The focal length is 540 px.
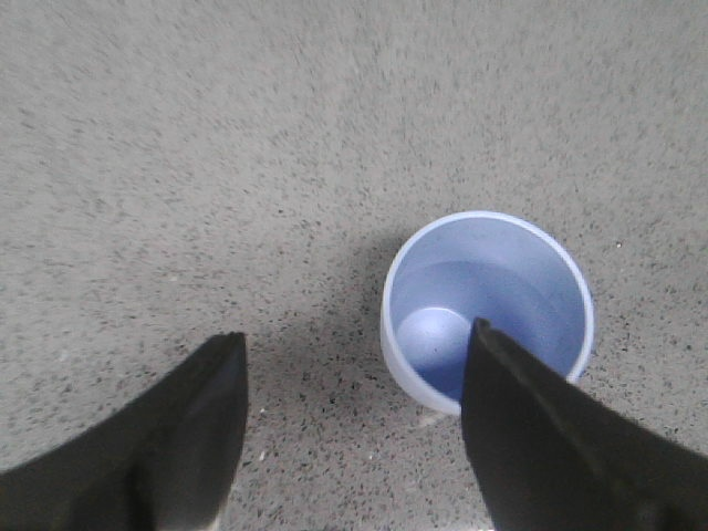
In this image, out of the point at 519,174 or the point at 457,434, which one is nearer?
the point at 457,434

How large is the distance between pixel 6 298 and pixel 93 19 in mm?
198

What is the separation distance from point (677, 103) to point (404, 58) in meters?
0.186

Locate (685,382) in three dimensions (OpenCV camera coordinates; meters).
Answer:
(0.180, 0.077, 0.298)

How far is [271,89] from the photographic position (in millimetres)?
360

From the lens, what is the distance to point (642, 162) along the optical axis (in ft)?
1.147

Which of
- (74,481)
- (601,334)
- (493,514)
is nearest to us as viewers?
(74,481)

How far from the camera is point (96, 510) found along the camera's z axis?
6.3 centimetres

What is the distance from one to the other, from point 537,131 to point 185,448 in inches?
12.81

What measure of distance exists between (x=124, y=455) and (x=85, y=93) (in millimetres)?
341

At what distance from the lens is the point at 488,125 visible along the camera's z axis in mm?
356

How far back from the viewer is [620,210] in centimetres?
33.5

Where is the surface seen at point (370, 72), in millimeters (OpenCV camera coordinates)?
(10, -114, 368)

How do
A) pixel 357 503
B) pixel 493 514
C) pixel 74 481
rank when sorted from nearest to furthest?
pixel 74 481, pixel 493 514, pixel 357 503

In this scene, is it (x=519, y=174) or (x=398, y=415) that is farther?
(x=519, y=174)

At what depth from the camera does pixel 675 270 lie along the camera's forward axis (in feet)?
1.054

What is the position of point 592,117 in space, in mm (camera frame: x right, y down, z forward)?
(157, -81, 361)

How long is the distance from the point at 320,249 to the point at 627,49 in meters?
0.261

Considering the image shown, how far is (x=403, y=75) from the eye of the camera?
368 millimetres

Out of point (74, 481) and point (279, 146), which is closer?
point (74, 481)

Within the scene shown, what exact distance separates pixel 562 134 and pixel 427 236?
18.6 cm

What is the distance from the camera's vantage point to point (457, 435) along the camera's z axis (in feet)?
0.942

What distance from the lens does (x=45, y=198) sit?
32.6 centimetres
